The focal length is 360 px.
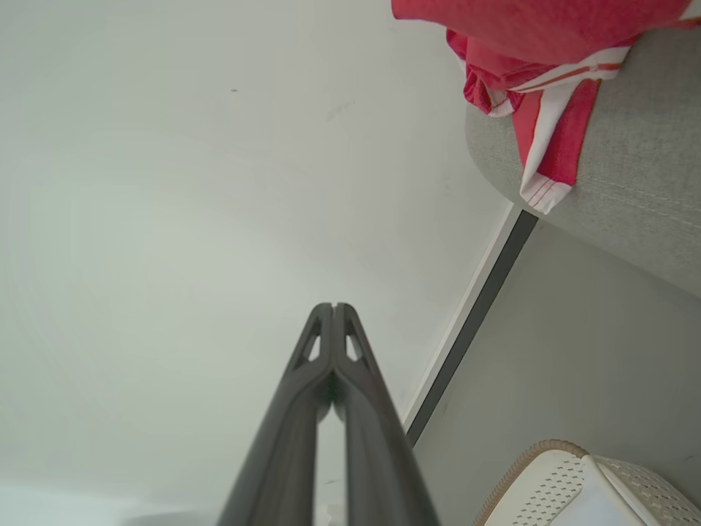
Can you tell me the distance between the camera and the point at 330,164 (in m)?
0.616

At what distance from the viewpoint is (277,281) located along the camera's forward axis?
0.687m

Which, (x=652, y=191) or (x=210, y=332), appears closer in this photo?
(x=652, y=191)

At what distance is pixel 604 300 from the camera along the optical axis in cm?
54.3

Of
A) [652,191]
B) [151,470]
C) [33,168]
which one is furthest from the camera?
[151,470]

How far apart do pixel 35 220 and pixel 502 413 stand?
2.998 feet

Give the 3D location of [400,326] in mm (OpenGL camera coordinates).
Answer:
(106, -138, -770)

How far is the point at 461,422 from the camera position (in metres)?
0.785

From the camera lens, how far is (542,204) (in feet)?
0.820

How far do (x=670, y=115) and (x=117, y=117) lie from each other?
64.8 centimetres

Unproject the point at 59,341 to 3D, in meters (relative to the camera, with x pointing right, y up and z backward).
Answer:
(-0.586, -0.156, -0.670)

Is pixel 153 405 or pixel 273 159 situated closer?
pixel 273 159

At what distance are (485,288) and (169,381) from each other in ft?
2.320

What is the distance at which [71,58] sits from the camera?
0.504m

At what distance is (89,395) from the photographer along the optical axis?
73.3 centimetres

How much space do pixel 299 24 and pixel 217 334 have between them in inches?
22.07

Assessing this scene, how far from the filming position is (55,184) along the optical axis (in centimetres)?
56.4

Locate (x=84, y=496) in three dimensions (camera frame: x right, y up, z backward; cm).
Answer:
(-71.6, -62.4, -85.4)

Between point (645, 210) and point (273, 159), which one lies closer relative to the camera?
point (645, 210)

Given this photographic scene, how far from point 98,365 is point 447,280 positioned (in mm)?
751

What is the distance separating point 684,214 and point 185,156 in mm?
610

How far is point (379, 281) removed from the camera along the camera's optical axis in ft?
2.355

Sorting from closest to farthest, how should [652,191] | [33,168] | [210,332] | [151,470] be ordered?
[652,191] → [33,168] → [210,332] → [151,470]
